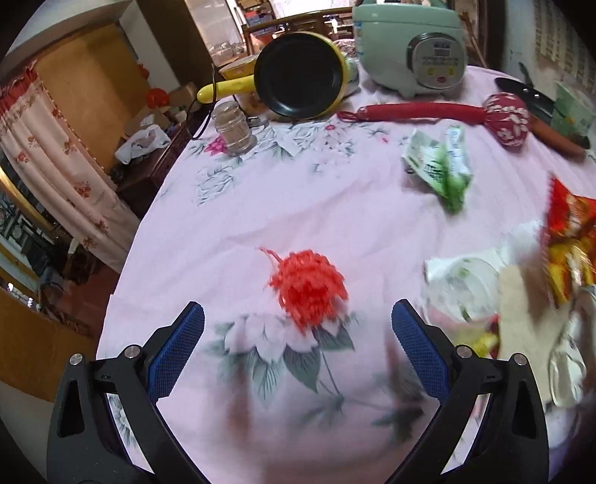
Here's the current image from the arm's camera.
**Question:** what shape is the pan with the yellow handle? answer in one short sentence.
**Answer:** the pan is round.

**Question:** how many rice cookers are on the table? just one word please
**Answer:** one

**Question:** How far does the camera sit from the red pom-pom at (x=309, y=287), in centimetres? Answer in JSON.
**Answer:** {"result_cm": 13.9}

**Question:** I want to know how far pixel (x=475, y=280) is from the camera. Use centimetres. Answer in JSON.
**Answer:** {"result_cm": 13.1}

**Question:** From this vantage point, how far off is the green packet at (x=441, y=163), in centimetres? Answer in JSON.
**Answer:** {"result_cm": 19.3}

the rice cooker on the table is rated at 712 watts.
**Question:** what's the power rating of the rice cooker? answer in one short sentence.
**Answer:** the rice cooker is rated at 712 watts.

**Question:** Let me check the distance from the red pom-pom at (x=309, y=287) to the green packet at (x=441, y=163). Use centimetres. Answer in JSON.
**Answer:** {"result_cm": 18.3}

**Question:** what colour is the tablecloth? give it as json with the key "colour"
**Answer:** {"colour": "pink"}

